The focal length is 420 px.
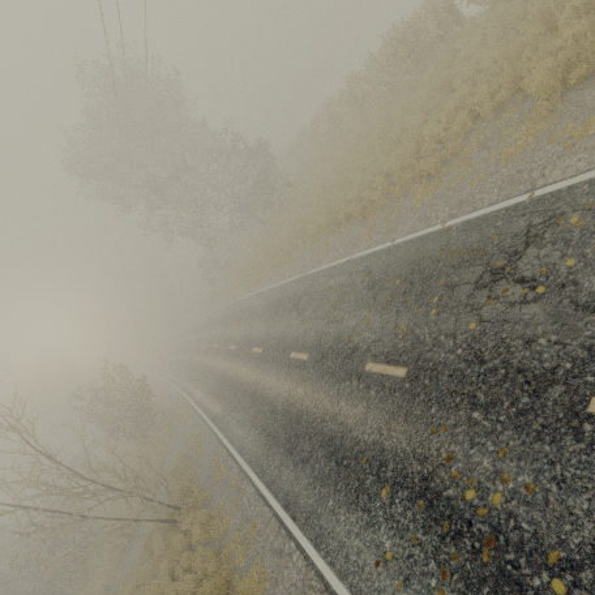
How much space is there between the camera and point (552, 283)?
5.46m

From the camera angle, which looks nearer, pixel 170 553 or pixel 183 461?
pixel 170 553

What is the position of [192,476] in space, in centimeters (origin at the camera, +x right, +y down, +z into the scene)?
(-422, 734, 1688)

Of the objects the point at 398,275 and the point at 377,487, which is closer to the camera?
the point at 377,487

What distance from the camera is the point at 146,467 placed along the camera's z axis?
26.0 meters

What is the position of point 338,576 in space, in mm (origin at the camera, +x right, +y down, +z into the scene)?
(653, 4459, 6217)

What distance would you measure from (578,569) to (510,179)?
709cm

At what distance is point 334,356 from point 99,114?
2675cm

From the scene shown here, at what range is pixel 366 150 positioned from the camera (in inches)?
756

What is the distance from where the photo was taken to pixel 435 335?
717 centimetres

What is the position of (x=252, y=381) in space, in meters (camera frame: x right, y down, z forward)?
(-1.64, 3.21, 15.70)

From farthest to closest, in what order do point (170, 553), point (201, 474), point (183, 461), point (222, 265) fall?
point (222, 265), point (183, 461), point (201, 474), point (170, 553)

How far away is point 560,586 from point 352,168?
17.7 metres

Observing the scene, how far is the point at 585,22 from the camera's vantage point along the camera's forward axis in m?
8.08

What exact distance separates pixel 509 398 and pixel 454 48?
1494 cm

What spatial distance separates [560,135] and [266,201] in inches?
952

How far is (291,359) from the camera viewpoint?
43.1 feet

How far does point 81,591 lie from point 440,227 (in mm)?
27475

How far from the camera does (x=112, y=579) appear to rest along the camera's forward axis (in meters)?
20.6

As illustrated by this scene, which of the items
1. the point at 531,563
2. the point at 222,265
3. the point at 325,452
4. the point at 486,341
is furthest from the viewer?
the point at 222,265

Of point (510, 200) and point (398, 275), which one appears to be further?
point (398, 275)
